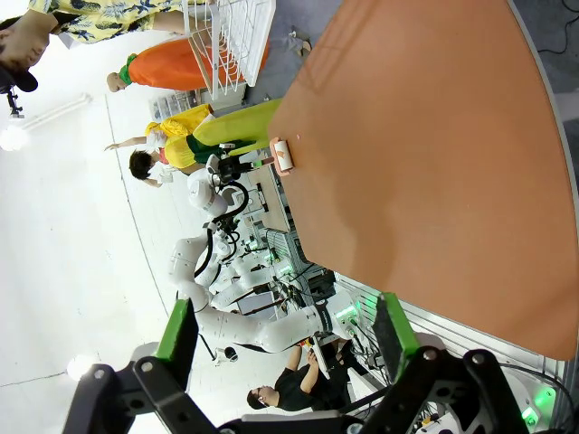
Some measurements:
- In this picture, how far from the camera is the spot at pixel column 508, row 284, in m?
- 0.36m
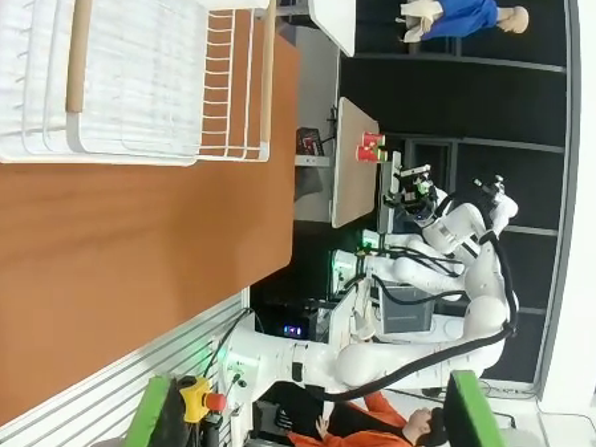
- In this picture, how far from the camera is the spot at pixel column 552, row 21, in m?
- 4.21m
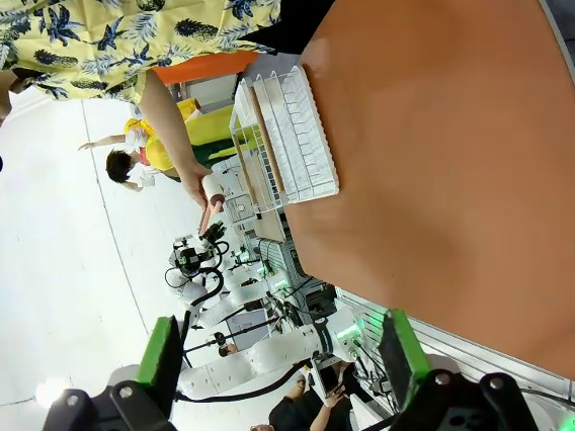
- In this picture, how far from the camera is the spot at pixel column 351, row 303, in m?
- 1.22m
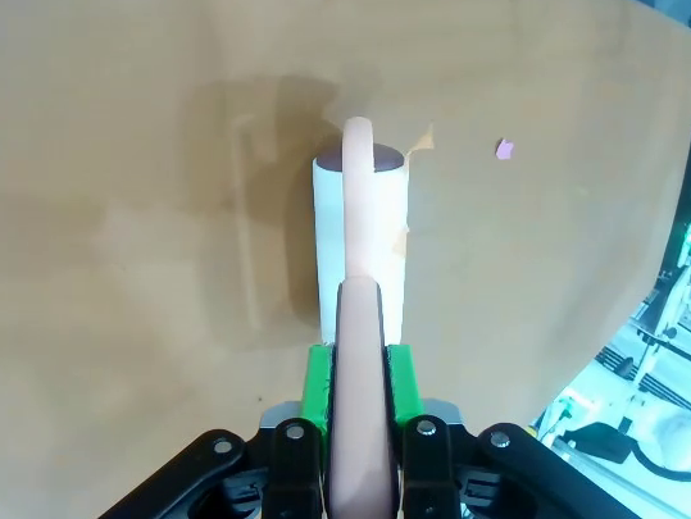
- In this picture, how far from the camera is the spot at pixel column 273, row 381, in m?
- 0.25m
